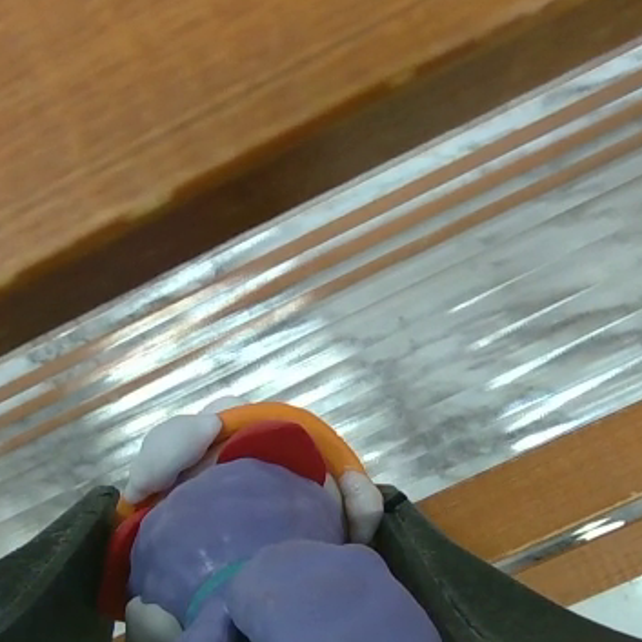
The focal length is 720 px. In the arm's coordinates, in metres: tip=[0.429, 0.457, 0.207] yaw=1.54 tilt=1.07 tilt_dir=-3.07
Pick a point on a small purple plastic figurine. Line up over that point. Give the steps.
Small purple plastic figurine: at (248, 577)
Spot straight below the gripper: (246, 503)
Gap right in the picture ≈ 0.013 m
Gap up in the picture ≈ -0.013 m
Picture right, in the arm's axes = (cos(yaw), sin(yaw)) = (cos(1.54), sin(1.54)) = (0.031, 1.000)
Picture up, in the arm's axes = (-sin(yaw), cos(yaw)) = (-1.000, 0.031)
Move = gap right × picture right + gap up × picture up = 0.013 × (0.031, 1.000) + (-0.013) × (-1.000, 0.031) = (0.013, 0.013) m
Goal = tip + move = (0.429, 0.457) + (0.013, 0.013) = (0.442, 0.470) m
Distance to move = √(0.013² + 0.013²) = 0.018 m
Lined up to begin with (within 0.02 m)? 0.018 < 0.02, so yes
